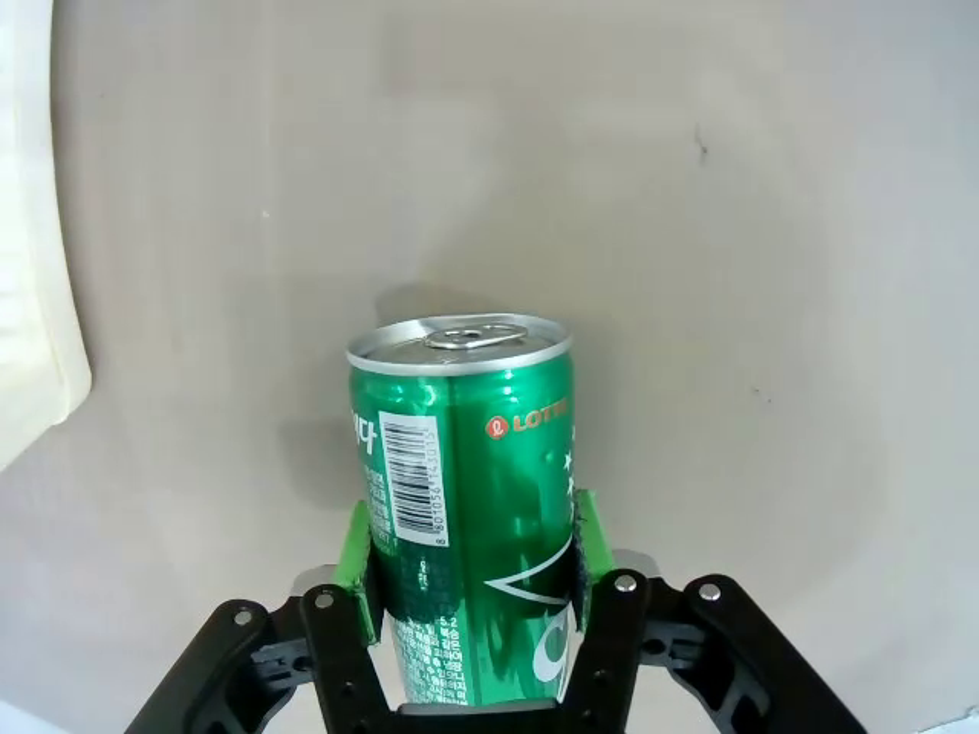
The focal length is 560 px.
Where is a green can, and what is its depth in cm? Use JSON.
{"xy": [464, 398], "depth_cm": 11.7}
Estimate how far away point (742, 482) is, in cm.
15.4
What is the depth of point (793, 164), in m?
0.117
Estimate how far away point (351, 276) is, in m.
0.149
